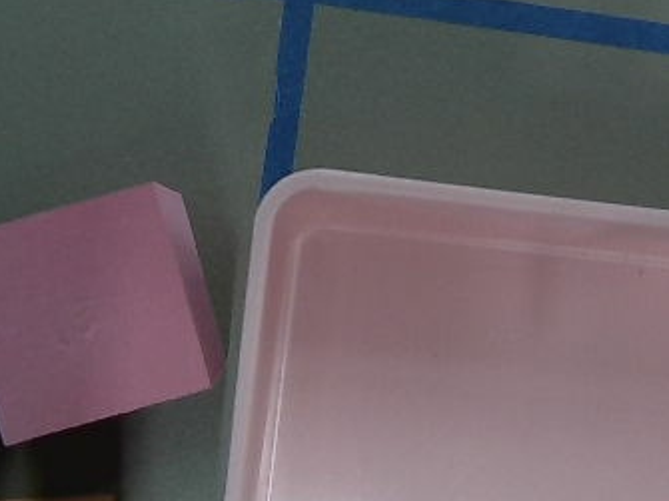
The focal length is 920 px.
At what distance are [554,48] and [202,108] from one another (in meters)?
0.119

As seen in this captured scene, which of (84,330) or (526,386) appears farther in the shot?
(526,386)

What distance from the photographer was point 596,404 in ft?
1.034

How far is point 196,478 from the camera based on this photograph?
12.17 inches

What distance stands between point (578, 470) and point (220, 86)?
179mm

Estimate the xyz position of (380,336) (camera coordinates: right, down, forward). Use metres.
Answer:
(0.016, 0.029, 0.311)

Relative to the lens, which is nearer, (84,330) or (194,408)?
(84,330)

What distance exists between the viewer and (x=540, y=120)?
31.4 cm

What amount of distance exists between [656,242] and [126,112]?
0.172 m

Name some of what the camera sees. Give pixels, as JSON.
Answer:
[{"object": "pink tray", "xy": [262, 428]}]

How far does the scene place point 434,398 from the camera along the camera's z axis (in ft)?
1.025

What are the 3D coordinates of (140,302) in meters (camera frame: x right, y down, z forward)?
(-0.052, 0.014, 0.245)

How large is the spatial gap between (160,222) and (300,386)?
0.299 feet

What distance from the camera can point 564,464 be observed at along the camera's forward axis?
12.41 inches

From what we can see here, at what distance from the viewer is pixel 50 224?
0.800ft

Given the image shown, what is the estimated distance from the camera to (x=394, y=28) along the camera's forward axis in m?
0.310

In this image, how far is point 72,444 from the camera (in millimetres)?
306
